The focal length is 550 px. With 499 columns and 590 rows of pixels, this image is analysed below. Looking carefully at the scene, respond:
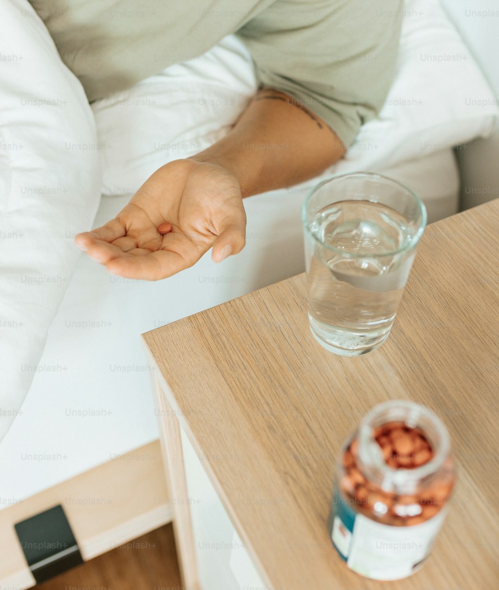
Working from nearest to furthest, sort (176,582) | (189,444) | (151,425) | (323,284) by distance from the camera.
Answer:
(323,284), (189,444), (151,425), (176,582)

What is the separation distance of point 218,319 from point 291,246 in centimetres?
27

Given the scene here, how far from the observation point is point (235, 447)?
441mm

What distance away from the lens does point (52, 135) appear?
2.16 feet

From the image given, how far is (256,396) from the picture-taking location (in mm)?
470

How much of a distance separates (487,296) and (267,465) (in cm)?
27

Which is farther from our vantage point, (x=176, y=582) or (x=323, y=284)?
(x=176, y=582)

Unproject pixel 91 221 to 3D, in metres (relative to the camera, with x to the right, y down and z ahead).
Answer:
(-0.20, -0.09, 0.70)

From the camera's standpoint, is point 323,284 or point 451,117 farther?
point 451,117

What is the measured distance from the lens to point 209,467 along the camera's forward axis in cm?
44

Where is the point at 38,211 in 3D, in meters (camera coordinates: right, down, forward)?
(-0.24, -0.09, 0.62)

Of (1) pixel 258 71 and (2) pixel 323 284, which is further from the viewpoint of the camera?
(1) pixel 258 71

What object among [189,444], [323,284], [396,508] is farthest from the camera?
[189,444]

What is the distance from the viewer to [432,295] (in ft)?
1.75

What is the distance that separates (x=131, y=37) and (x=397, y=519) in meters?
0.72

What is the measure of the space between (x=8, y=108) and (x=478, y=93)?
26.1 inches

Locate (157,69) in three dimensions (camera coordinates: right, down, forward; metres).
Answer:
(-0.14, -0.33, 0.81)

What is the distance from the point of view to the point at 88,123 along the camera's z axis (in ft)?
2.33

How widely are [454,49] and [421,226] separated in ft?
1.85

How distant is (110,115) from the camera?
2.64ft

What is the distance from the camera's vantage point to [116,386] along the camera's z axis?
2.34 feet

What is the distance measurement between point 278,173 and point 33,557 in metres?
0.65

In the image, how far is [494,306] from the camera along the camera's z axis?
0.52m
